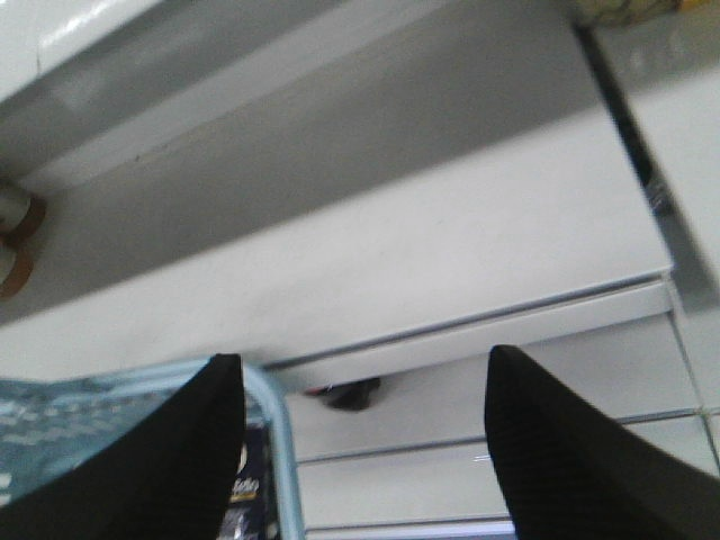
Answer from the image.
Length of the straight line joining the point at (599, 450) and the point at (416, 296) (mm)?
About 306mm.
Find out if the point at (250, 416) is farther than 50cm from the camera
No
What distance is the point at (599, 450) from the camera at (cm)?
Approximately 8.1cm.
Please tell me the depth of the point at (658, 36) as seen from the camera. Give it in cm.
39.0cm.
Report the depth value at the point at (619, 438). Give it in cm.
That's 8.4cm.
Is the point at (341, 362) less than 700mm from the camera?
Yes
